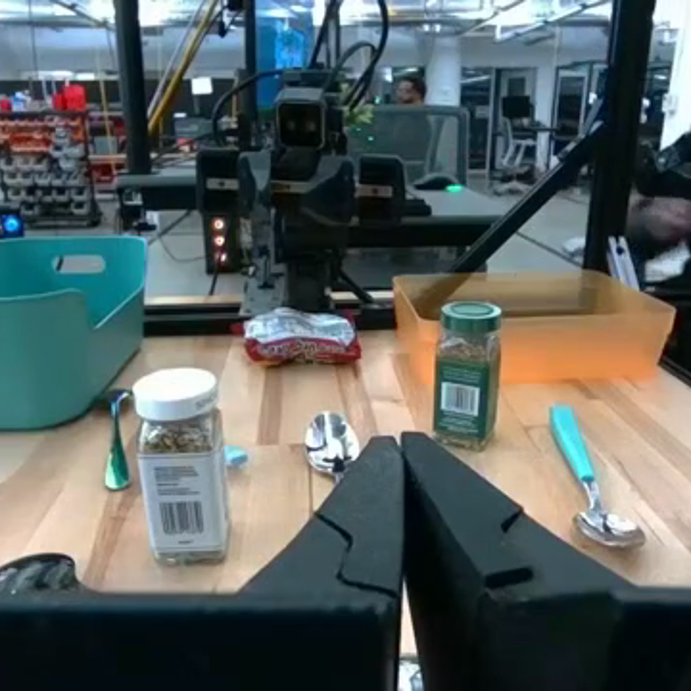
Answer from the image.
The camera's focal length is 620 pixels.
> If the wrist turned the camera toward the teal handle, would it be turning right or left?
right
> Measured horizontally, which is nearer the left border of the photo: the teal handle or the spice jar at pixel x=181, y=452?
the spice jar
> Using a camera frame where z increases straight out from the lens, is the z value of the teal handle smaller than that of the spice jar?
no
